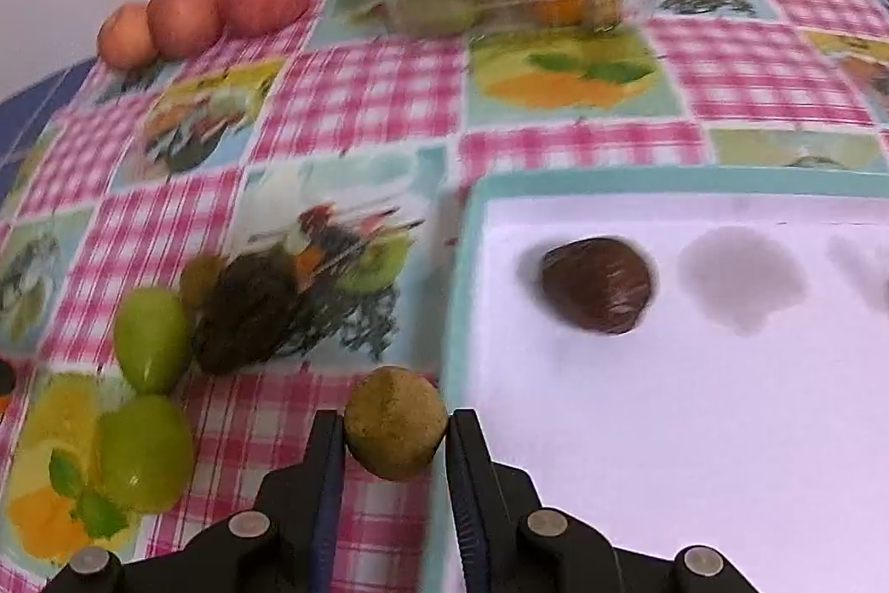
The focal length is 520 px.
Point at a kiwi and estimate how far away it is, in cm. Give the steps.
Location: (396, 422)
Edge pixels: (369, 472), (416, 373)
Apparent span = sqrt((416 - 369)^2 + (472 - 373)^2) = 110 px
Actual span ≈ 2.4 cm
Distance = focal length * actual span / apparent span = 520 * 2.4 / 110 = 11.3 cm
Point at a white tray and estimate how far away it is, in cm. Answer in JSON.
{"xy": [732, 200], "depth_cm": 17.4}
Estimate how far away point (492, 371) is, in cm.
18.0
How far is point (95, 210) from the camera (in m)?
0.307
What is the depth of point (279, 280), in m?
0.203
